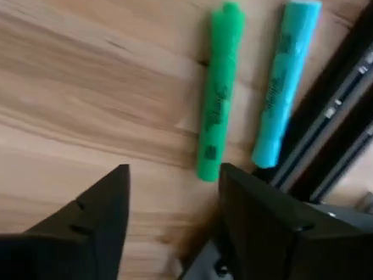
Question: Give the distance from the end effector fingertips to the green marker @ (219, 89). Answer in mm. No need to be exact. Format: JSON
Answer: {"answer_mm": 82}

Question: According to the camera on the gripper, do we move up or down to point at the teal marker @ (283, 81)? Format: JSON
Answer: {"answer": "up"}

Question: In this image, how far are the gripper's fingertips from the dark frame rail @ (350, 102)? Answer in mm. No need to be exact. Format: JSON
Answer: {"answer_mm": 176}

Question: Depth estimate for the teal marker @ (283, 81), please. Answer in mm. No need to be exact. Format: JSON
Answer: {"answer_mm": 182}

Question: In the photo, does the teal marker @ (283, 81) appear to the left of the hand? Format: JSON
Answer: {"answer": false}

